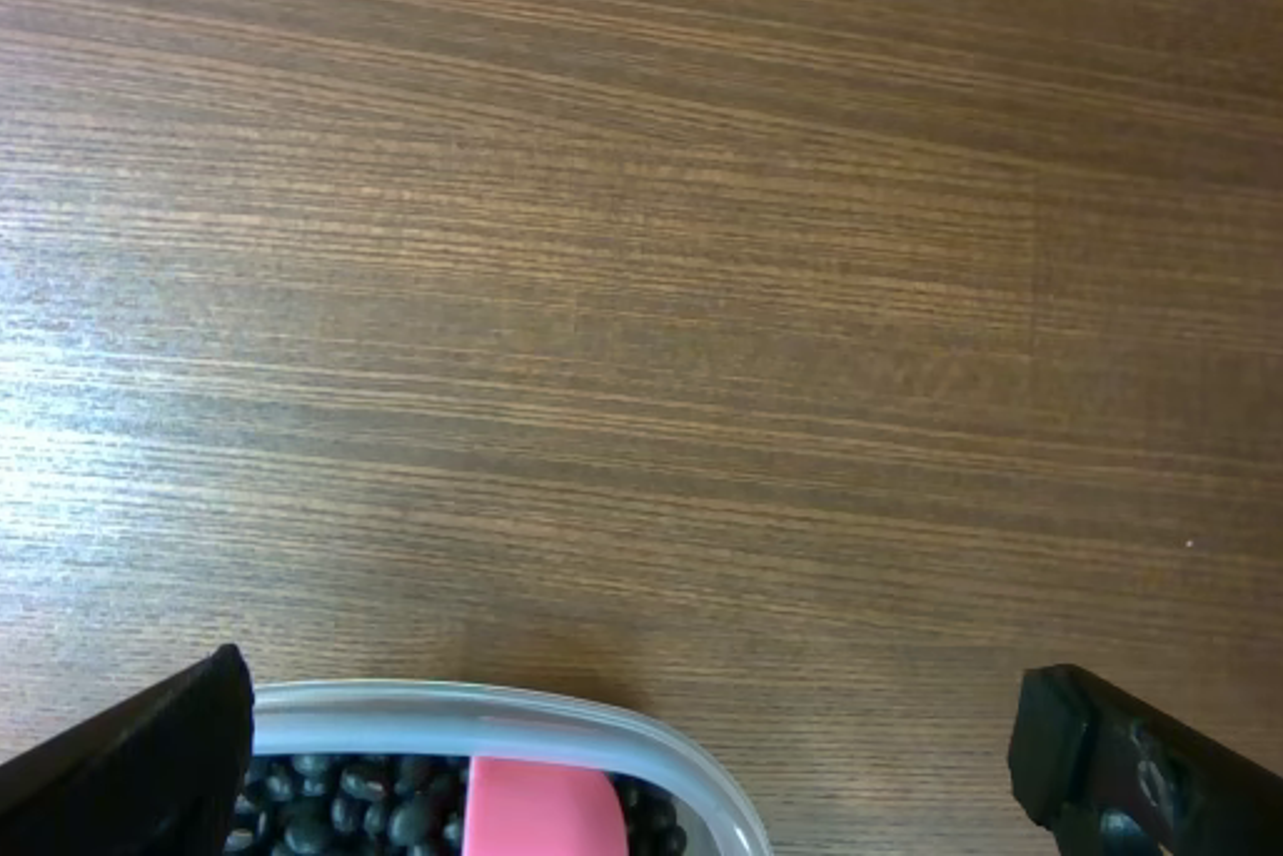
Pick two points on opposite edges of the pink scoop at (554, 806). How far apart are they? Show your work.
Physical size ≈ 3.3 cm
Edges: (468, 806), (620, 806)
Size in pixels = 620 - 468 = 152 px
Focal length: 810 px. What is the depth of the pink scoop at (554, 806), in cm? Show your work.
Distance = focal length × physical size / size in pixels = 810 × 3.3 / 152 = 17.6 cm
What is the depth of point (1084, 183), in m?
0.258
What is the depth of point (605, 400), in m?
0.244
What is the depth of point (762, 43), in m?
0.255
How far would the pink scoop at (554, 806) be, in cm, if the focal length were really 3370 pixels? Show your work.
Distance = focal length × physical size / size in pixels = 3370 × 3.3 / 152 = 73.2 cm
